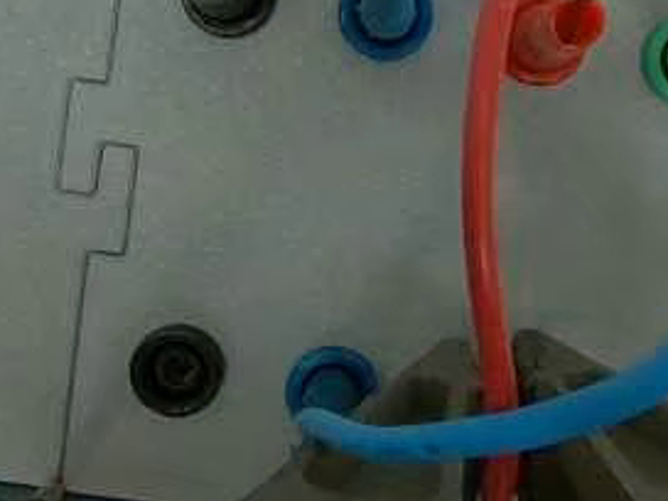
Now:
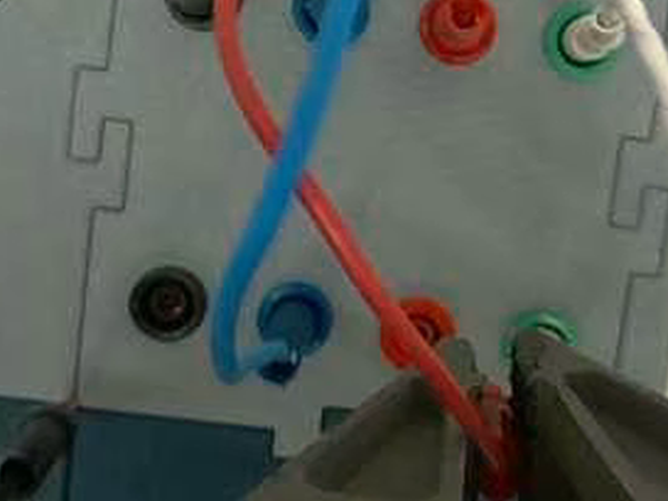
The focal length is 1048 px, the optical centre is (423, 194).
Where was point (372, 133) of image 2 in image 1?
[430, 167]
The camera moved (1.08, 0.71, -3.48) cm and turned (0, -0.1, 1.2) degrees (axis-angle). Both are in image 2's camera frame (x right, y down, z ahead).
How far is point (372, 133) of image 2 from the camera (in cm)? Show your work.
In image 1: (430, 167)
Lens distortion: small
Without the rotation = (430, 167) rotated by (0, 0.1, -1.2) degrees = (431, 167)
Parallax in x = 431 − 372 = 59 px
Pixels from centre = 431 − 423 = 8 px
Depth = (focal length × move right − pixels from centre × move ahead) ÷ parallax = (1048 × 1.08 − 8 × (-3.48)) ÷ 59 = (1131.84 − (-27.84)) ÷ 59 = 1159.68 ÷ 59 = 19.7 cm
